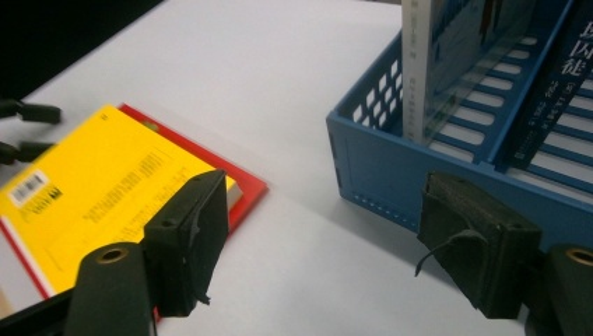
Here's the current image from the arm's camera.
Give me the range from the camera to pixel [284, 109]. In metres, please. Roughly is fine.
0.32
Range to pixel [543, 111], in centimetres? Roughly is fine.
18
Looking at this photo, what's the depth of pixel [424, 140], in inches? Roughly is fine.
9
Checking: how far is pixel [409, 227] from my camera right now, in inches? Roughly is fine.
8
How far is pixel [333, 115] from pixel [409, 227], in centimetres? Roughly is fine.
10
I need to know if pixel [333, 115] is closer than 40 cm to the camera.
Yes
